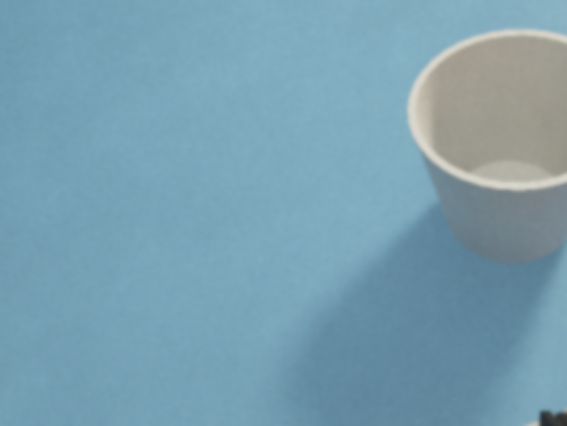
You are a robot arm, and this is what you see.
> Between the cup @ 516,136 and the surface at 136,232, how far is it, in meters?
0.211m
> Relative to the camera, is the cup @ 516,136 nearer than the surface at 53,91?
yes
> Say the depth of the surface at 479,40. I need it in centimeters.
35.2cm
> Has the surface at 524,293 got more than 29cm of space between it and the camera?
yes
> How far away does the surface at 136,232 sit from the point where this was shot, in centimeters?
43.4cm
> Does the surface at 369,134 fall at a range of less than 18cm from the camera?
no
